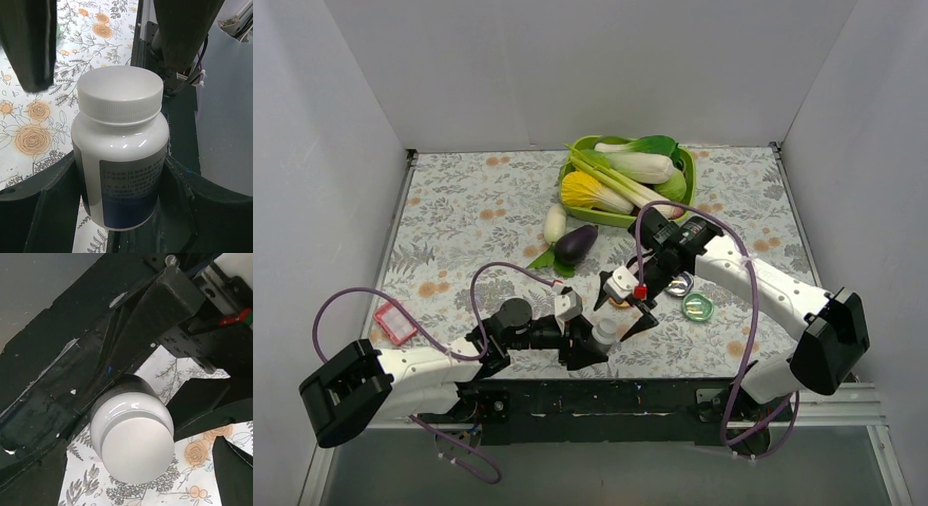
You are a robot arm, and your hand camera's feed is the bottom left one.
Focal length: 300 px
whats the distance gripper tips -> the cap at (131, 439)
Use cm. Answer in a sentence.
The distance separating the cap at (131, 439) from the fingertips is 0.6 cm.
